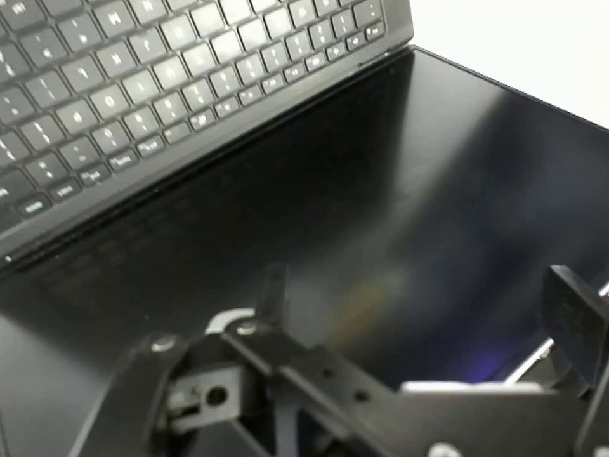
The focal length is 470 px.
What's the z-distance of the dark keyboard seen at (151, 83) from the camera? About 10.7 inches.
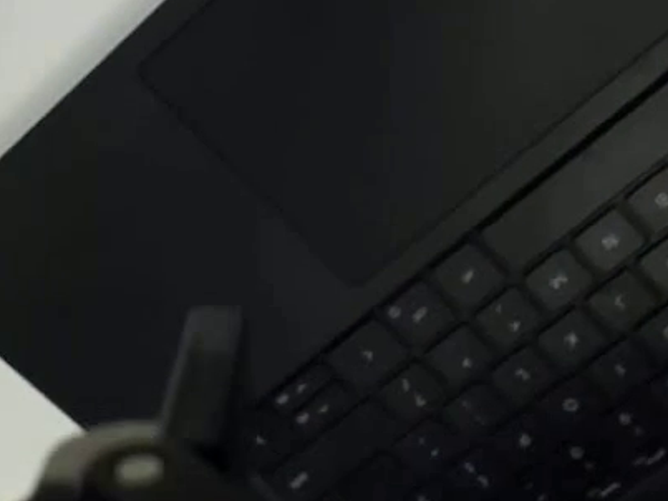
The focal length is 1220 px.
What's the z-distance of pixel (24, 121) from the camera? About 13.7 inches.
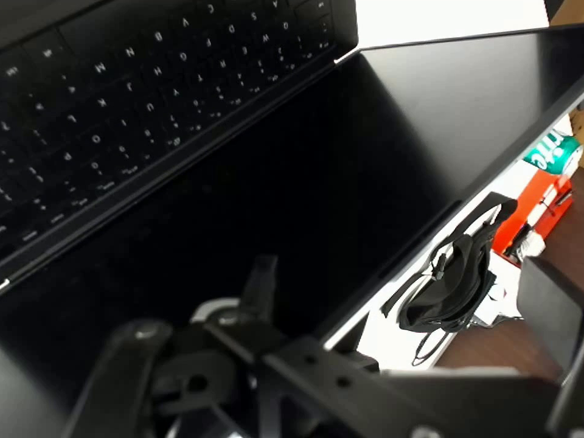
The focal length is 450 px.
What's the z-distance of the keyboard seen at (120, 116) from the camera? About 10.9 inches.
